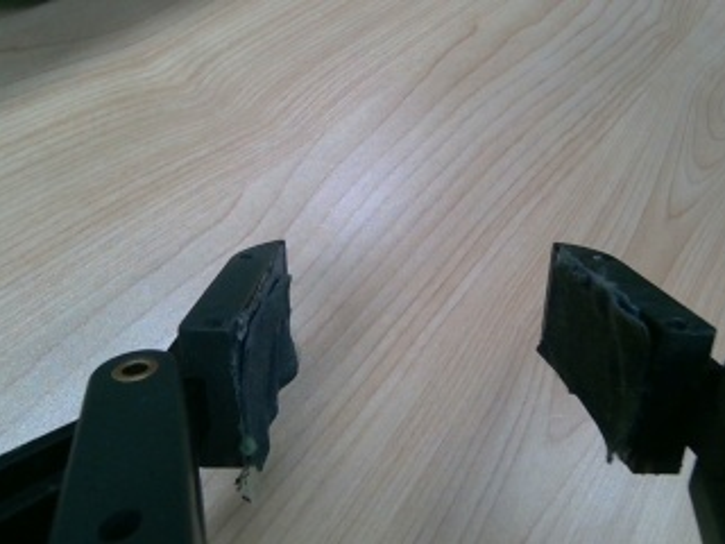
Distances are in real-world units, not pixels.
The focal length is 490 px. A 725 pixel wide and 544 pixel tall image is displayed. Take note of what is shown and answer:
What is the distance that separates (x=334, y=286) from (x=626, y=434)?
0.099 meters

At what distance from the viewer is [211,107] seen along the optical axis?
0.581ft

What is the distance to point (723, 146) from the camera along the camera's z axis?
0.256 meters

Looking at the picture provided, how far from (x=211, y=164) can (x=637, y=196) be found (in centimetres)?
18.3

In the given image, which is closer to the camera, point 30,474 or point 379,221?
point 30,474

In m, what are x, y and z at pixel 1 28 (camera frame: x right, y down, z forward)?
(-0.124, -0.084, 0.168)

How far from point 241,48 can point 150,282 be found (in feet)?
0.344

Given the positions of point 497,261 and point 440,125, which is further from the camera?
point 440,125

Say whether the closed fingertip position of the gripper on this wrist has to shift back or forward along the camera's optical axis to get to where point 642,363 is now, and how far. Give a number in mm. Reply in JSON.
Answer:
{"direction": "back", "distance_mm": 40}

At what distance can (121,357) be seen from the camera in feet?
0.229

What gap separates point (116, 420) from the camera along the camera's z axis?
0.192ft

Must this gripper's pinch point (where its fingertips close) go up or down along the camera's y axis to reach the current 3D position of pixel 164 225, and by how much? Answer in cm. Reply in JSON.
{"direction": "up", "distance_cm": 2.1}

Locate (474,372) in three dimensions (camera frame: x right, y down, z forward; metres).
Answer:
(0.036, 0.033, 0.159)

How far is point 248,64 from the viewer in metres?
0.190

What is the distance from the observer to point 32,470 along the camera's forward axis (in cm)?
6.2

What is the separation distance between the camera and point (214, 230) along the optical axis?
0.156 m

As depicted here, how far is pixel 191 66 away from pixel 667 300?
174 millimetres

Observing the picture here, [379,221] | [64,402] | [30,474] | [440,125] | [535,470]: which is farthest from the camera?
[440,125]

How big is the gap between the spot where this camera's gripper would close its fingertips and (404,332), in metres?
0.048

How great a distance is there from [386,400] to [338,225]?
0.199 ft

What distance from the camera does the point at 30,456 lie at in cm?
6.2

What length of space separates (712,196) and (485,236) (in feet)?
0.443

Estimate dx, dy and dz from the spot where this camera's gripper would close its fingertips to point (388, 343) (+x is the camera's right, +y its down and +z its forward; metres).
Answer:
(-0.004, 0.016, 0.043)

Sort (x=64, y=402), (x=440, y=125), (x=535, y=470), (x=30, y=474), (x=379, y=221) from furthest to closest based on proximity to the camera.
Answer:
(x=440, y=125), (x=379, y=221), (x=535, y=470), (x=64, y=402), (x=30, y=474)

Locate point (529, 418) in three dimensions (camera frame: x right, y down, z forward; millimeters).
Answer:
(54, 47, 157)

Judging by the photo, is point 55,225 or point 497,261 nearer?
point 55,225

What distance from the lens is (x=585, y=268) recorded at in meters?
0.089
